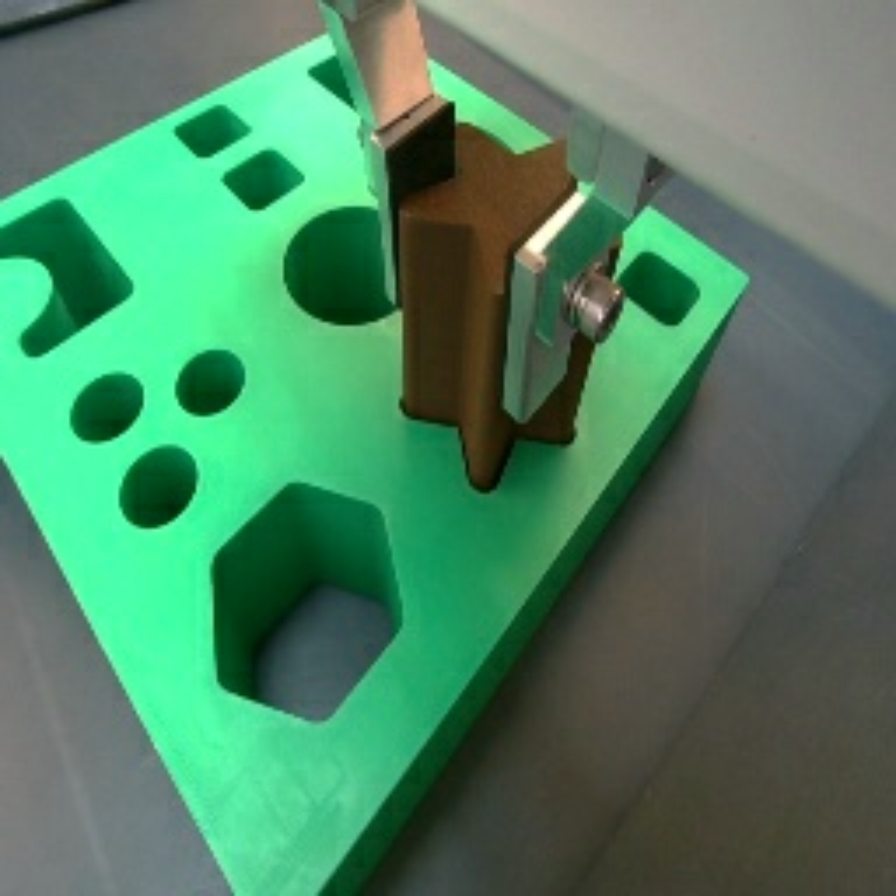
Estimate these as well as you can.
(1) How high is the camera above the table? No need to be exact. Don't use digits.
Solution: One hundred eighty-nine millimetres
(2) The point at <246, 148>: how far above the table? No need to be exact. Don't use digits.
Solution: Forty-eight millimetres
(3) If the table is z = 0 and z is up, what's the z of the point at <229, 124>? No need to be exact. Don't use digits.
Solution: Forty-two millimetres
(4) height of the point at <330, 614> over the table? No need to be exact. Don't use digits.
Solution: Zero millimetres
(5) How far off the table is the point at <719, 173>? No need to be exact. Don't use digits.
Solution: One hundred fifty millimetres
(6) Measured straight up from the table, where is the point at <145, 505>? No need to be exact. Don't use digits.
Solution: Thirty-six millimetres
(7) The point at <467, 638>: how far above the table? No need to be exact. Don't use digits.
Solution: Fifty-five millimetres
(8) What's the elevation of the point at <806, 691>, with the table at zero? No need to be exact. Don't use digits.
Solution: Zero millimetres
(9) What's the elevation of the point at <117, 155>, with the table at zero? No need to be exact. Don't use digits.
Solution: Forty-seven millimetres
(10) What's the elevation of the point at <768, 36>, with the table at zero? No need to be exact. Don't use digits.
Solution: One hundred sixty-two millimetres
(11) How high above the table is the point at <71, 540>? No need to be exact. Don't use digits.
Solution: Forty-nine millimetres
